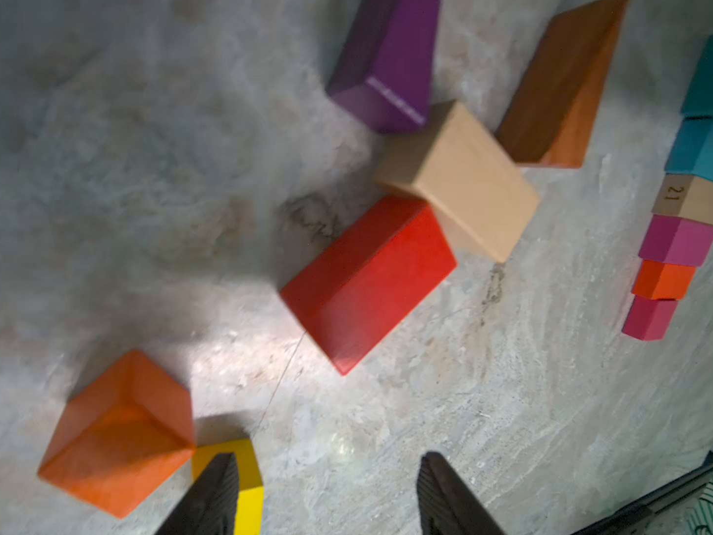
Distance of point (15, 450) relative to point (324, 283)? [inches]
Around 4.5 in
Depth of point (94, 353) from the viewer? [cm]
Around 10.1 cm
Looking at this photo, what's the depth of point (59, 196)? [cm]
Around 8.8 cm
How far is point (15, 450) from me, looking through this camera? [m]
Around 0.097 m
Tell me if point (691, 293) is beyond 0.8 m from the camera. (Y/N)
N
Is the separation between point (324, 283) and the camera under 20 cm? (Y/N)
Y
